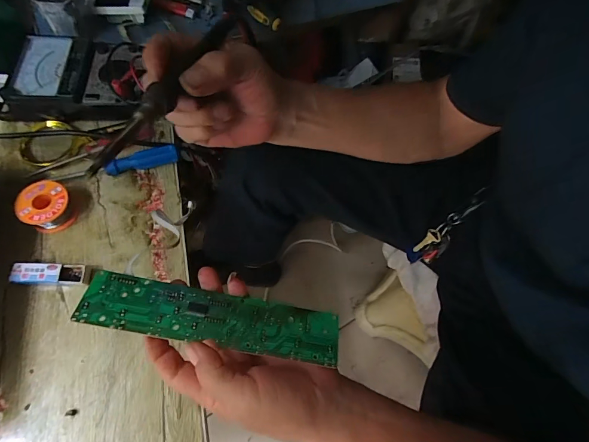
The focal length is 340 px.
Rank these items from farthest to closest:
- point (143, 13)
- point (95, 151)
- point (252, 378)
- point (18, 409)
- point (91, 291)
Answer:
1. point (143, 13)
2. point (95, 151)
3. point (18, 409)
4. point (91, 291)
5. point (252, 378)

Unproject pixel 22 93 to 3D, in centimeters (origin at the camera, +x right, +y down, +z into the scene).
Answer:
(-34.2, -16.0, 43.1)

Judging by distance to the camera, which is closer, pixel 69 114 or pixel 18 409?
pixel 18 409

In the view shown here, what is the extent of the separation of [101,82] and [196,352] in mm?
390

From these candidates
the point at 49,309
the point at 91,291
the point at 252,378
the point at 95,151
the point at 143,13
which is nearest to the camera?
the point at 252,378

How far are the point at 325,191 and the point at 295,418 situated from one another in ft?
0.963

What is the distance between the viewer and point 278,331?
0.942ft

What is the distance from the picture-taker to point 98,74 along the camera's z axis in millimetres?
456

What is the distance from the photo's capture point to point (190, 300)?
11.33 inches

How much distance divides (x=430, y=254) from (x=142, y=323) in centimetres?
43.6

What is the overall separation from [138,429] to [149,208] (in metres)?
0.241

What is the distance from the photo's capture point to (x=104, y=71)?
45.8cm

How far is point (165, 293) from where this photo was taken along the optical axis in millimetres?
287

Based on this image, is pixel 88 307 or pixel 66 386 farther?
pixel 66 386

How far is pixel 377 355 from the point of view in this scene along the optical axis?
842mm

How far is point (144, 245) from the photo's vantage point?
406mm

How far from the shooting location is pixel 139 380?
1.151 feet

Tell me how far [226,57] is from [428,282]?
0.502 meters

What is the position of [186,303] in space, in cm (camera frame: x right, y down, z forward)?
(-9.0, 6.9, 28.5)

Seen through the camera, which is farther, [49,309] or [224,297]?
[49,309]

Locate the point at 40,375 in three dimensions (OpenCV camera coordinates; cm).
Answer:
(-25.4, 15.5, 34.5)

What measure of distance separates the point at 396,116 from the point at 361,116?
4.6 centimetres

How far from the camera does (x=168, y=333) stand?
26.6cm
